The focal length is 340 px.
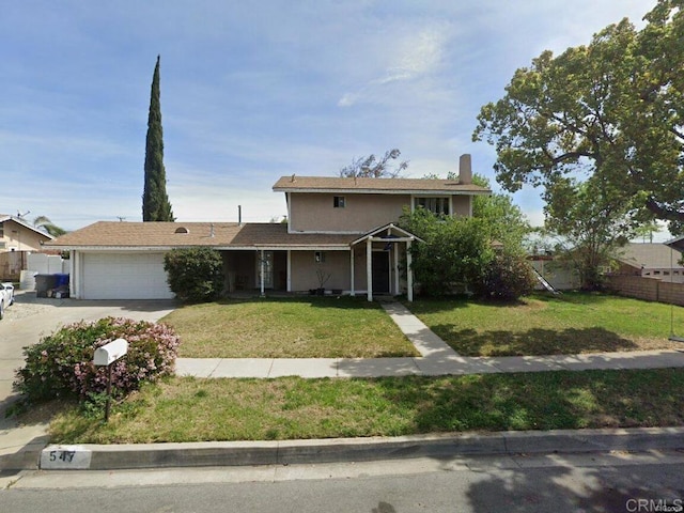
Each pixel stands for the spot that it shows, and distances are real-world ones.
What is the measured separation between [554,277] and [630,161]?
524 inches

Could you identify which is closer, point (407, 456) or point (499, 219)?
point (407, 456)

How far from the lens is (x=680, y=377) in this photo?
5.55 m

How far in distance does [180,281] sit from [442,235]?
34.1ft

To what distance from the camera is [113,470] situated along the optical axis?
344cm

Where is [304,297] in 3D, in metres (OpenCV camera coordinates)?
(-1.62, 1.76, 14.47)

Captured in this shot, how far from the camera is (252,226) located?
58.0 feet

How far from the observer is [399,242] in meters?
14.7

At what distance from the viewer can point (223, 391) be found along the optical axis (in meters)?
4.93

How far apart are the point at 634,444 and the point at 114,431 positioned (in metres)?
5.88

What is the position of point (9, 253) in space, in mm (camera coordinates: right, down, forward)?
(-22903, -184, 23281)

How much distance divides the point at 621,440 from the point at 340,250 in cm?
1276

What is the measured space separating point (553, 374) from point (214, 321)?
27.7ft

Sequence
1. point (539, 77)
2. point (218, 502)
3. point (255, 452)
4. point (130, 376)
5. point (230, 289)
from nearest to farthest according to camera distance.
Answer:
point (218, 502) < point (255, 452) < point (130, 376) < point (539, 77) < point (230, 289)

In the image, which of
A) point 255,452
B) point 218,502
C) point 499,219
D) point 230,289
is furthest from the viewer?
point 499,219

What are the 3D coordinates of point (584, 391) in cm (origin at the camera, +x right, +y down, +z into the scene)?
(355, 198, 496)

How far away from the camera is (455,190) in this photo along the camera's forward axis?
52.9ft

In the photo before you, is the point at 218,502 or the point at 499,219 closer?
the point at 218,502

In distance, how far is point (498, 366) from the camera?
6.19m

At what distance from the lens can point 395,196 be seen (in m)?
16.5

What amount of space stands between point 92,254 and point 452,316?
602 inches

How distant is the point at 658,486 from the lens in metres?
3.13

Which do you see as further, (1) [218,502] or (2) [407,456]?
(2) [407,456]
